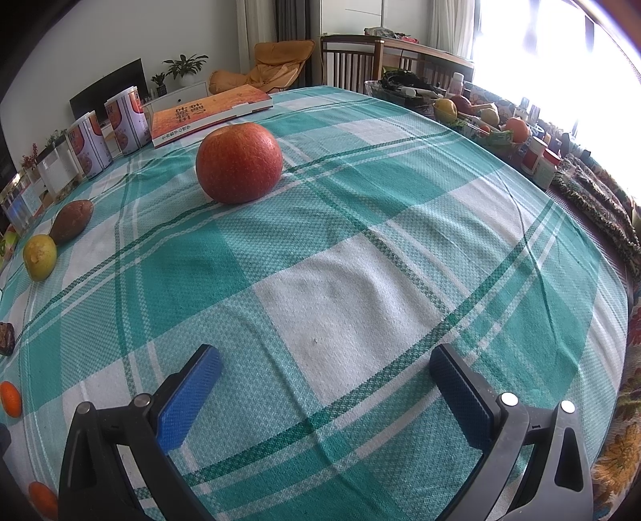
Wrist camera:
- the depth at the book @ (x=208, y=113)?
- The depth is 29.3 centimeters.
- the depth at the spot at (x=309, y=214)?
- The depth is 16.8 centimeters.
- the depth at the spot at (x=374, y=226)?
- The depth is 16.1 centimeters.
- the depth at the spot at (x=498, y=291)?
- The depth is 12.9 centimeters.
- the depth at the spot at (x=487, y=247)?
- The depth is 15.0 centimeters.
